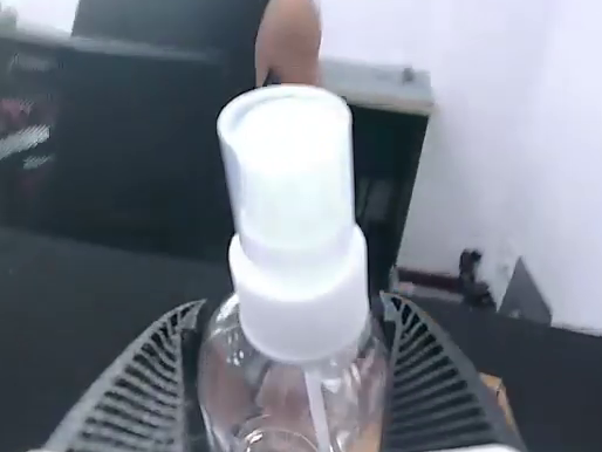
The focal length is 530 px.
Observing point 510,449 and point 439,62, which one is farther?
point 439,62

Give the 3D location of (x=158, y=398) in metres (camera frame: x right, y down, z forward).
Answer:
(-0.026, 0.031, 0.098)

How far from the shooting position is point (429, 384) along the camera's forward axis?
98mm

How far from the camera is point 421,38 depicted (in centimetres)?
130.1

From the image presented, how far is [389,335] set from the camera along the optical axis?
0.384 ft

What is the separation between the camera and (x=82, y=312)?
42.3 cm

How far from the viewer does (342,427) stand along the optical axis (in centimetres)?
11.5

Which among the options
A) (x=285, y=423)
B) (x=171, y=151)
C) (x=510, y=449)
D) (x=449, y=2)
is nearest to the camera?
(x=510, y=449)

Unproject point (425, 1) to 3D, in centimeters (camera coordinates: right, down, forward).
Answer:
(30.1, -54.1, 127.3)

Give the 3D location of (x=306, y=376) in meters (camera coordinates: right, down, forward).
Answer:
(0.001, 0.030, 0.108)

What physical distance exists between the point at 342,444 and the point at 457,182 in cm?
134.9

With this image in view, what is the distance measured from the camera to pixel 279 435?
11.3cm

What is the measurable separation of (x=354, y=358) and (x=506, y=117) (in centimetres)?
131.2

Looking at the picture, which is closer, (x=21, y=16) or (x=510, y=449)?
(x=510, y=449)

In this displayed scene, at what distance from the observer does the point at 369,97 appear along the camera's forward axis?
117.7 cm

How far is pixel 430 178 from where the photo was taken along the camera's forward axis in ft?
4.620

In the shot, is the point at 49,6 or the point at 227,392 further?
the point at 49,6

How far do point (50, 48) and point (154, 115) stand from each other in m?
0.147

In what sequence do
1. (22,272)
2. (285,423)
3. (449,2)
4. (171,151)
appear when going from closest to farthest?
1. (285,423)
2. (22,272)
3. (171,151)
4. (449,2)

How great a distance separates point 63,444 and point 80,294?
385mm

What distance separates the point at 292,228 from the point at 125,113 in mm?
653

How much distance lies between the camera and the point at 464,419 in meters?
0.089

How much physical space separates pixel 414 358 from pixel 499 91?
4.280 ft
